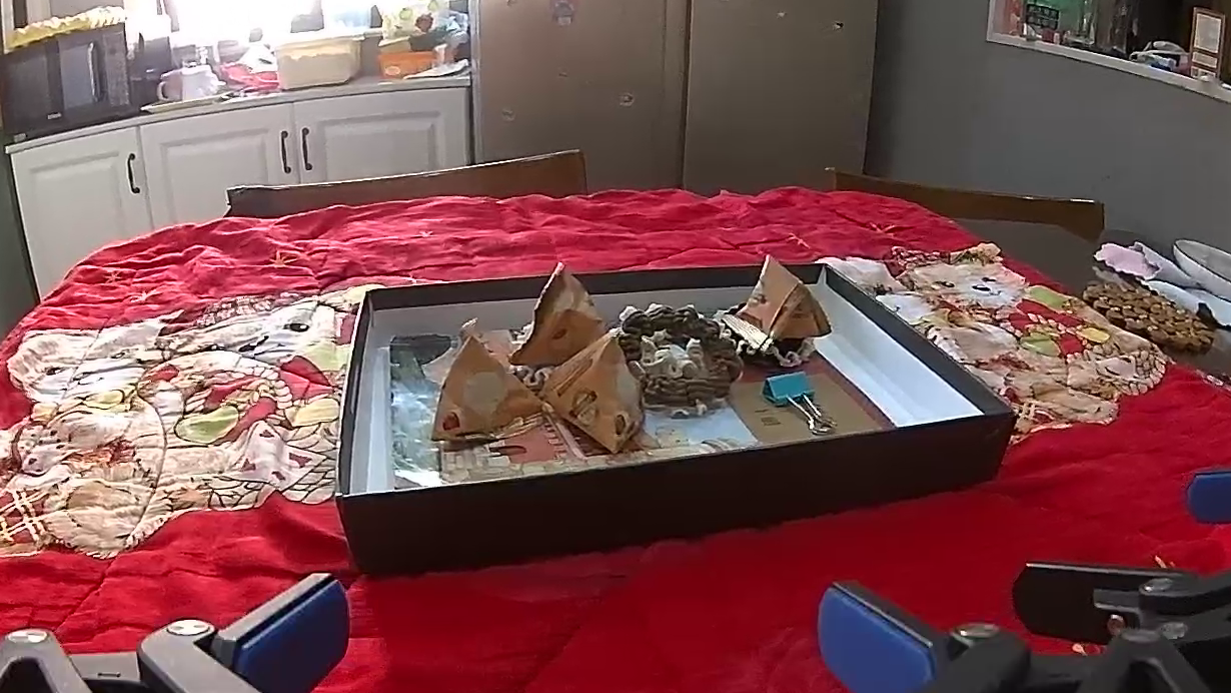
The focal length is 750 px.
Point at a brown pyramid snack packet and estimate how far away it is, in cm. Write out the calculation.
Pixel: (591, 393)
Opposite edges: (573, 357), (631, 438)
Size in the image = sqrt((631 - 573)^2 + (438 - 357)^2) = 100 px
Actual size ≈ 4.9 cm
Distance = focal length * actual size / size in the image = 750 * 4.9 / 100 = 36.8 cm
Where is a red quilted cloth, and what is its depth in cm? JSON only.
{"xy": [664, 659], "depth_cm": 25.7}
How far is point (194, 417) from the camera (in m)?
0.393
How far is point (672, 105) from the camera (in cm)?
152.7
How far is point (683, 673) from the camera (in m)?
0.251
